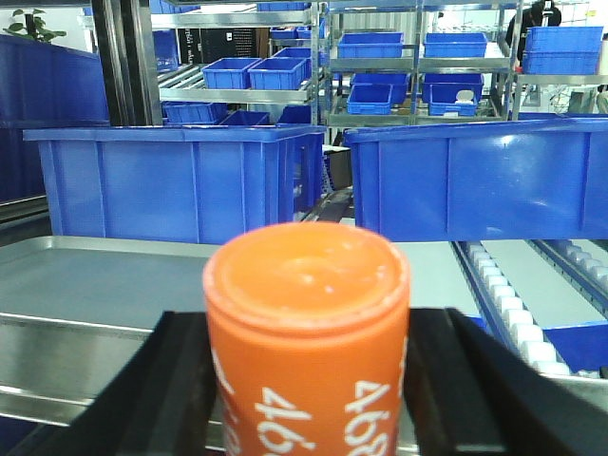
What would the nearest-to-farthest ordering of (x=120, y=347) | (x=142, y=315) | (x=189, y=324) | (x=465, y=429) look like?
(x=465, y=429), (x=189, y=324), (x=120, y=347), (x=142, y=315)

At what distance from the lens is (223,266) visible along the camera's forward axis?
0.324ft

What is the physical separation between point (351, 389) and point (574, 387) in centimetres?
28.3

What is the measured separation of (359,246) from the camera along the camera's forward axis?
0.104 m

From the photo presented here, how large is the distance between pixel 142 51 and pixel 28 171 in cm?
36.6

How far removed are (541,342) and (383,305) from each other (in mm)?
399

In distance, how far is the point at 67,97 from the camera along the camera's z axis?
41.91 inches

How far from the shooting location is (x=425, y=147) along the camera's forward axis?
2.293 ft

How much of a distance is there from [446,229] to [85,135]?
1.749 ft

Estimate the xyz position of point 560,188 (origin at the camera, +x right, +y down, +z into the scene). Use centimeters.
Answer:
(36.8, -3.5, 68.0)

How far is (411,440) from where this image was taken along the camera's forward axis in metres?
0.327

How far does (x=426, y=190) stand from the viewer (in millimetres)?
717

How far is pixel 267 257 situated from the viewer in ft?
0.332

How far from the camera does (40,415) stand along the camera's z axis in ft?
1.332

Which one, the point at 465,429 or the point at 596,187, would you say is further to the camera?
the point at 596,187

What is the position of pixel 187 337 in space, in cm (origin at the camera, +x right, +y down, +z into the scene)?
(-2.4, 2.6, 9.9)

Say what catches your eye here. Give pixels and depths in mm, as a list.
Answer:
- orange capacitor (307, 286): 91 mm
- roller track (512, 304): 503 mm

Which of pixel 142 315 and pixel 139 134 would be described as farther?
pixel 139 134
